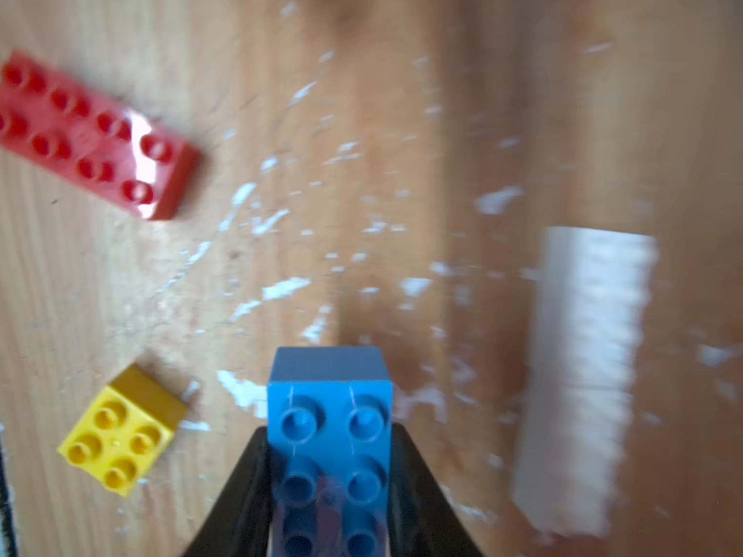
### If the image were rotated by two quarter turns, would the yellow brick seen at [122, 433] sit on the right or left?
Right

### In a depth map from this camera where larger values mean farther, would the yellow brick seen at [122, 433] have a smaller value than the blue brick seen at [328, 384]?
No

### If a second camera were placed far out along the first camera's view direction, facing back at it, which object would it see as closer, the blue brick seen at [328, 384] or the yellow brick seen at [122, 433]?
The yellow brick

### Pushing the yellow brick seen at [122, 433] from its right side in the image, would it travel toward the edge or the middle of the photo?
The edge

